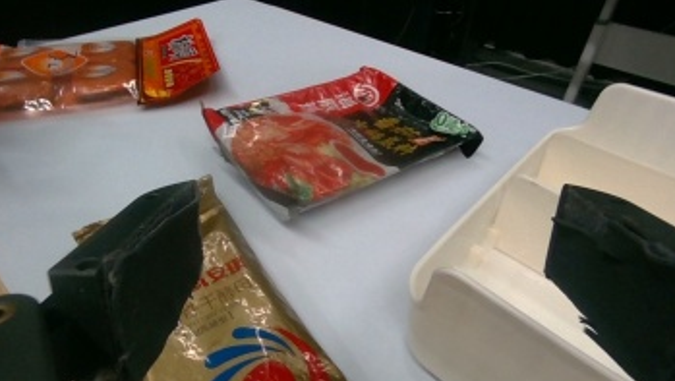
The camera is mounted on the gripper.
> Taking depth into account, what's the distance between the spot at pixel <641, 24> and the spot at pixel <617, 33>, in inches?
Approximately 8.8 in.
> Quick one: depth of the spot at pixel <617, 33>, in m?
Approximately 1.484 m.
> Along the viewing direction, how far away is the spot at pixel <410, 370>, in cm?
Approximately 22.3 cm.
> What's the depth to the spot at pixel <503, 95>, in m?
Approximately 0.475 m.
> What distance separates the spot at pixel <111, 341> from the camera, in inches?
Approximately 2.4 in.
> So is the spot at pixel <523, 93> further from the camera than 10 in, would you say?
Yes.
